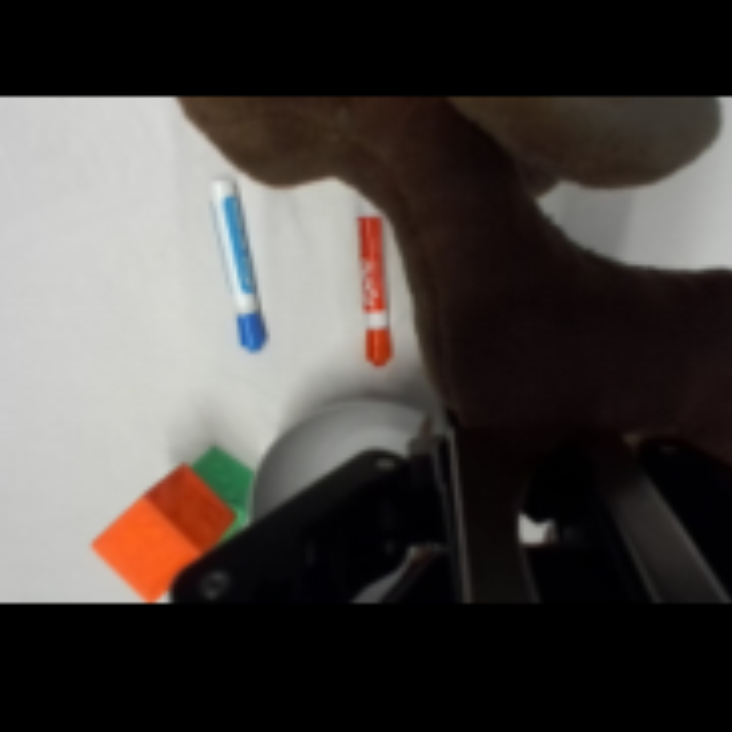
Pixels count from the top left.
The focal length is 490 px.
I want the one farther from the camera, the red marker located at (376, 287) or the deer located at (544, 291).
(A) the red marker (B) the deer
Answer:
(A) the red marker
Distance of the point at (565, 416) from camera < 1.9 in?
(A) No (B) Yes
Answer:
(A) No
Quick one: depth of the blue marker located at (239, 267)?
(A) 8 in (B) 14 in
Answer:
(B) 14 in
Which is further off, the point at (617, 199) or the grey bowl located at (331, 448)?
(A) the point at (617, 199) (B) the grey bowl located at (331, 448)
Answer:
(B) the grey bowl located at (331, 448)
